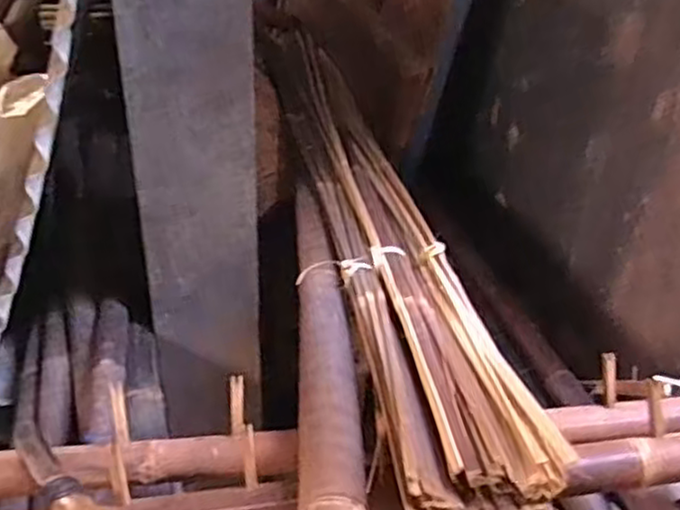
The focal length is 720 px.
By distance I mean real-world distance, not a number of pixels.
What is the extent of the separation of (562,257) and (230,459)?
0.92m

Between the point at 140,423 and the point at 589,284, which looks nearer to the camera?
the point at 140,423

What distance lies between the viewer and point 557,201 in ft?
5.07

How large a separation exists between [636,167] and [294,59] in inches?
44.46

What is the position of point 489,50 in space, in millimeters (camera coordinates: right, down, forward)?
(377, -511, 1783)

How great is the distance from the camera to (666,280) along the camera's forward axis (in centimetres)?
121.9

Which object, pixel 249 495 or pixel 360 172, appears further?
pixel 360 172

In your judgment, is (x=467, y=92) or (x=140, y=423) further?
(x=467, y=92)

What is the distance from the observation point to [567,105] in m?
1.47

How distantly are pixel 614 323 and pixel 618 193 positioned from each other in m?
0.26

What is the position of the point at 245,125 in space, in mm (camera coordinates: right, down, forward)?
(-156, -216, 1225)

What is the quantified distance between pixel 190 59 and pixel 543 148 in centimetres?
81.3

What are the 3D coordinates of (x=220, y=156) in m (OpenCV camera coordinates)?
(-0.203, -0.169, 1.255)

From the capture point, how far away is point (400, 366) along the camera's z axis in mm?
891

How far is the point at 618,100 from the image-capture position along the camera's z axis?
4.264 ft

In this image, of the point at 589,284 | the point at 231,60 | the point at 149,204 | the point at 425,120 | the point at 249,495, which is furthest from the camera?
the point at 425,120

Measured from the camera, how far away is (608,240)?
138.2cm

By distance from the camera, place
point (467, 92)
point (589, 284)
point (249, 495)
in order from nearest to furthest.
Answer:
1. point (249, 495)
2. point (589, 284)
3. point (467, 92)

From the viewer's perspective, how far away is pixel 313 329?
1.00 m

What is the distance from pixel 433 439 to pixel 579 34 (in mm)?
946

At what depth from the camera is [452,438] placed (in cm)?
77.8

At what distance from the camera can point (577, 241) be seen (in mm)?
1490

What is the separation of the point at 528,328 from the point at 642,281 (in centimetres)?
30.6
